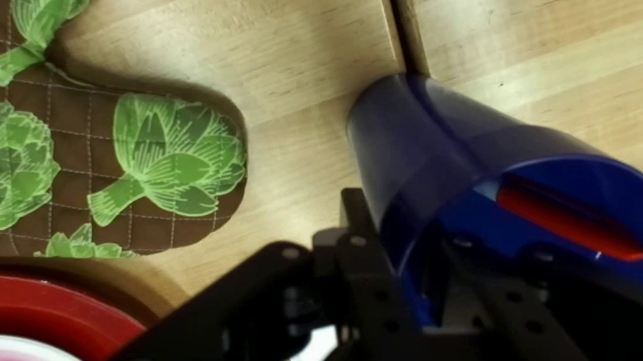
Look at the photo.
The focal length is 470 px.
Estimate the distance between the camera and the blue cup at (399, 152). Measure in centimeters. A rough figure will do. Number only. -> 17
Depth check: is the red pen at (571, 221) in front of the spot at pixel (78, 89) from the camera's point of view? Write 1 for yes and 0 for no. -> 1
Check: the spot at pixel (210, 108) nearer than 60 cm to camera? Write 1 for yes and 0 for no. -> 1
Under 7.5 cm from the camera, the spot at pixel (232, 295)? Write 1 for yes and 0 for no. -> 0
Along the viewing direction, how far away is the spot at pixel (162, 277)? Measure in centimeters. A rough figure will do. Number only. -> 31
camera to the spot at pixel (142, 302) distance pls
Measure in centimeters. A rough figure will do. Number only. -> 32
